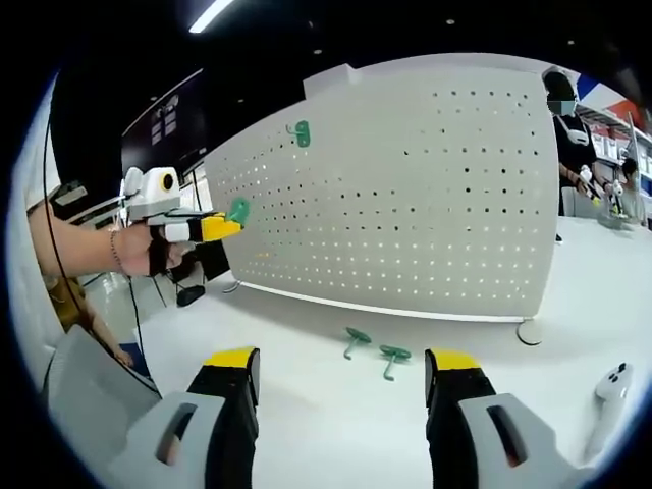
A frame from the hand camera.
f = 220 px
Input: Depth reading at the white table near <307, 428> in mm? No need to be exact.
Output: 177 mm.
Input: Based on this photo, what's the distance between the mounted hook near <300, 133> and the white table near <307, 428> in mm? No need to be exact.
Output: 411 mm.
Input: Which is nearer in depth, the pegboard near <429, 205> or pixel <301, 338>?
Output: The pegboard near <429, 205>.
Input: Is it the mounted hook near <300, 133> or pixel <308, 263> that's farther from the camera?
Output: Pixel <308, 263>.
